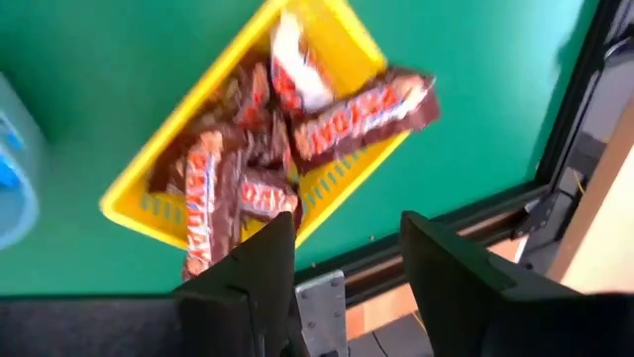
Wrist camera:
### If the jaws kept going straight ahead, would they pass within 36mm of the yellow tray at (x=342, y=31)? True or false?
false

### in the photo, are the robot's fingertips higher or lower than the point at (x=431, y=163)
lower

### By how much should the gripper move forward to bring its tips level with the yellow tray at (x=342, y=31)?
about 8.3cm

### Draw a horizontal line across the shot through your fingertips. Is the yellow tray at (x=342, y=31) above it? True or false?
true

